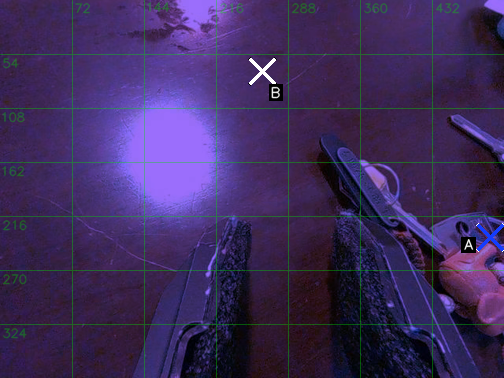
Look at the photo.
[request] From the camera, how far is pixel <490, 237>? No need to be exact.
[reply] Pixel <490, 237> sits about 5 inches away.
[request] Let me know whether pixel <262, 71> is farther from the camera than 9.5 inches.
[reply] Nope.
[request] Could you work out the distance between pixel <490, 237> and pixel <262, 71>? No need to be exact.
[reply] Around 4 inches.
